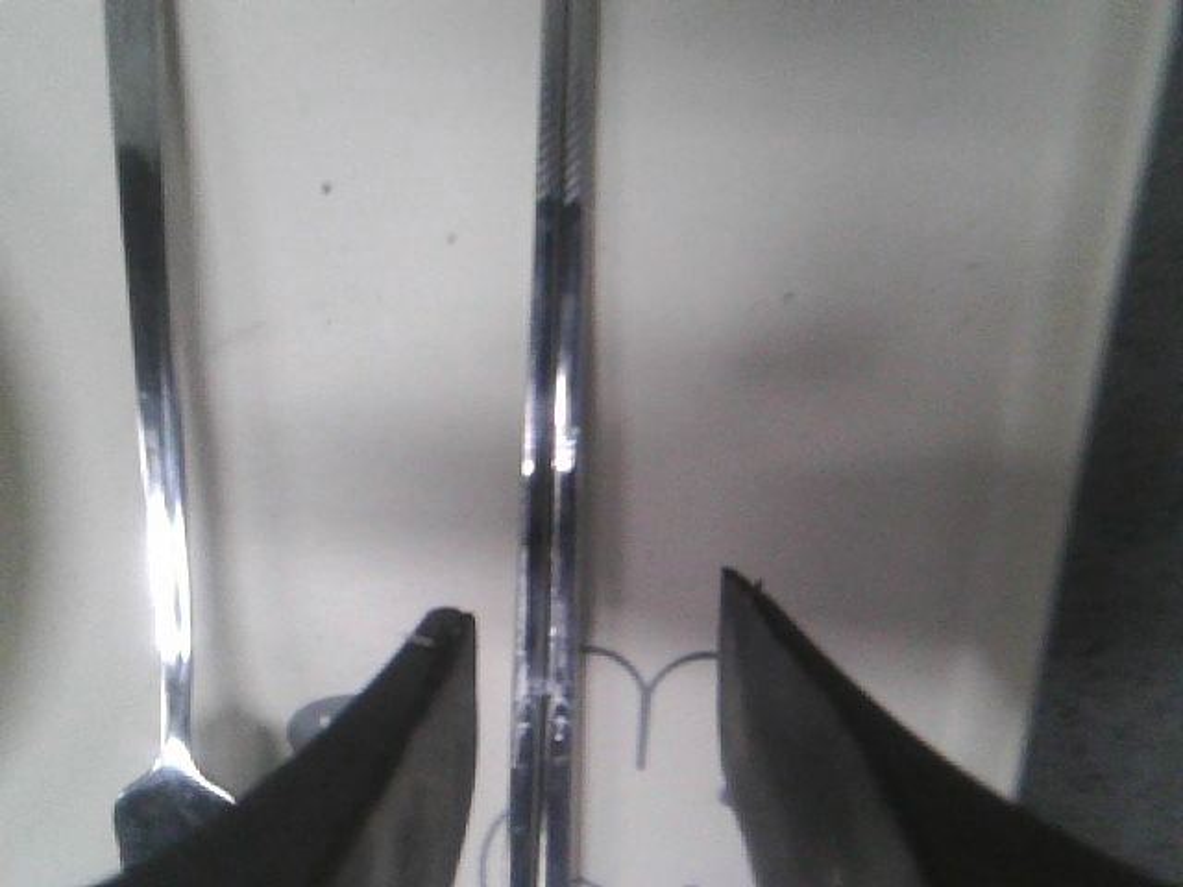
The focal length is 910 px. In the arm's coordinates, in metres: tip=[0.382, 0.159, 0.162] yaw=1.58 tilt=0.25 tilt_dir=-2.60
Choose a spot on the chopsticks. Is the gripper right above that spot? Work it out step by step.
Chopsticks: pixel (557, 464)
Spot straight below the gripper: (639, 567)
Gap right in the image ≈ -0.014 m
Gap up in the image ≈ 0.018 m
Image right, in the arm's axes = (cos(yaw), sin(yaw)) = (cos(1.58), sin(1.58)) = (-0.009, 1.000)
Image up, in the arm's axes = (-sin(yaw), cos(yaw)) = (-1.000, -0.009)
Move = gap right * image right + gap up * image up = -0.014 * (-0.009, 1.000) + 0.018 * (-1.000, -0.009) = (-0.018, -0.014) m
Target = tip + move = (0.382, 0.159) + (-0.018, -0.014) = (0.364, 0.145) m
Distance to move = sqrt((-0.018)^2 + (-0.014)^2) = 0.023 m
Lined up (within 0.02 m)? 0.023 >= 0.02, so no
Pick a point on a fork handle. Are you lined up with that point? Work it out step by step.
Fork handle: pixel (154, 409)
Spot straight below the gripper: (639, 567)
Gap right in the image ≈ -0.083 m
Gap up in the image ≈ 0.030 m
Image right, in the arm's axes = (cos(yaw), sin(yaw)) = (cos(1.58), sin(1.58)) = (-0.009, 1.000)
Image up, in the arm's axes = (-sin(yaw), cos(yaw)) = (-1.000, -0.009)
Move = gap right * image right + gap up * image up = -0.083 * (-0.009, 1.000) + 0.030 * (-1.000, -0.009) = (-0.029, -0.083) m
Target = tip + move = (0.382, 0.159) + (-0.029, -0.083) = (0.353, 0.076) m
Distance to move = sqrt((-0.029)^2 + (-0.083)^2) = 0.088 m
Lined up (within 0.02 m)? 0.088 >= 0.02, so no
